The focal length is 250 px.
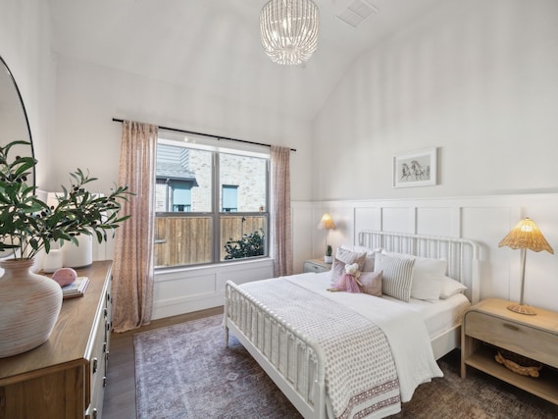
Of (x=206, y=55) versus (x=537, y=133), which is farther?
(x=206, y=55)

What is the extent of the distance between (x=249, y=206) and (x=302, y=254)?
1292 mm

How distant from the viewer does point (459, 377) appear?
2.15m

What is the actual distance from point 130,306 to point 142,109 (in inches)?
95.5

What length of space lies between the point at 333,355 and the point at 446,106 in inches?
111

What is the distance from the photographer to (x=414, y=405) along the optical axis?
72.1 inches

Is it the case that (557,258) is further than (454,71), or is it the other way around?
(454,71)

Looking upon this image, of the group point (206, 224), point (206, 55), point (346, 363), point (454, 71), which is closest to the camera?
point (346, 363)

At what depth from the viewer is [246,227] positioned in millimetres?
4180

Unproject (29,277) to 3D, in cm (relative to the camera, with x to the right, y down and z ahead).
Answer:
(-98, 27, 101)

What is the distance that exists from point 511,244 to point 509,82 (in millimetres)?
1523

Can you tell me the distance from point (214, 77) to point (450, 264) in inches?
146

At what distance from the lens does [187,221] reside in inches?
145

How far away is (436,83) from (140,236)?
391 centimetres

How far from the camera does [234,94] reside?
12.3 ft

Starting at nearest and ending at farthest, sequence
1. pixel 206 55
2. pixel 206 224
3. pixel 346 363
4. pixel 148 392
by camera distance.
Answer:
pixel 346 363, pixel 148 392, pixel 206 55, pixel 206 224

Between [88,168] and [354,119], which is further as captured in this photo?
[354,119]

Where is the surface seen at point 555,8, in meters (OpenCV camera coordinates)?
(2.31, -1.68, 2.07)

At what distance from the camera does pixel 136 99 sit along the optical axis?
318 centimetres

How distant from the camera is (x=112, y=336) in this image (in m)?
2.87

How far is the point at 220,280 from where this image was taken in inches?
147

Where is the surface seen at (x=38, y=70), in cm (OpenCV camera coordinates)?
(-201, -117, 214)

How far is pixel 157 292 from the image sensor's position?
10.8 feet
